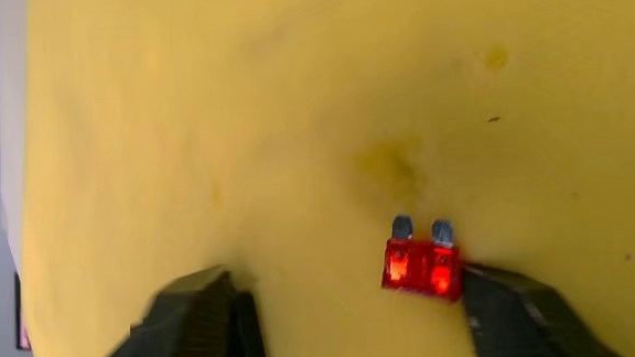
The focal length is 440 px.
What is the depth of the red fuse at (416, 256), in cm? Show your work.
Actual size ≈ 1.6 cm
Edges: (385, 253), (461, 262)
Size in the image = √((461 − 385)² + (262 − 253)²) = 77 px
Distance from the camera = focal length × actual size ÷ size in the image = 440 × 1.6 ÷ 77 = 9.1 cm
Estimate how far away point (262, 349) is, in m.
0.121
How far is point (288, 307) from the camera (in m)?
0.115
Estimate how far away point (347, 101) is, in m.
0.099
